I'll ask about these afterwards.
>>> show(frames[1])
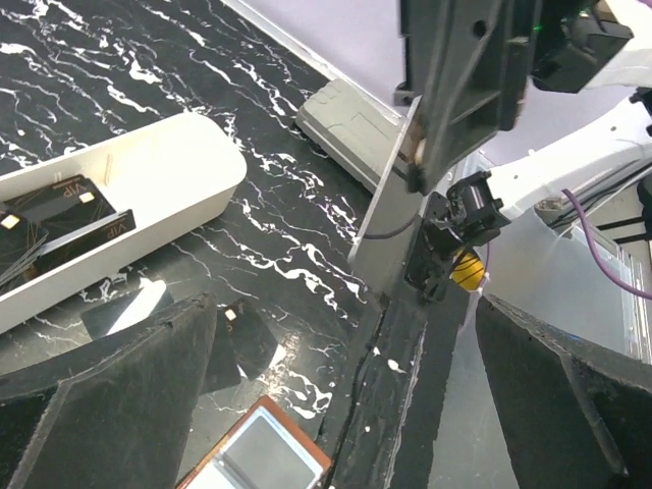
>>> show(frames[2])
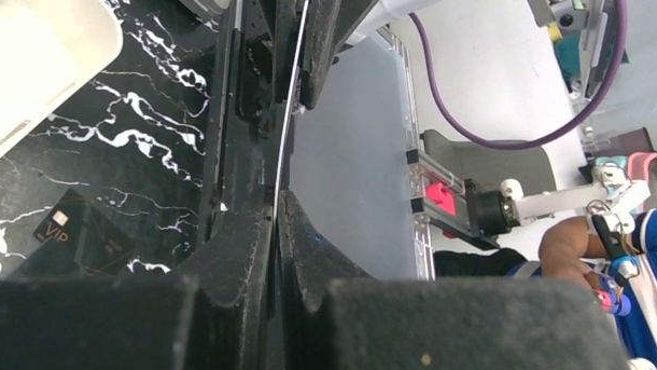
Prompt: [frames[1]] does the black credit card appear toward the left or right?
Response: left

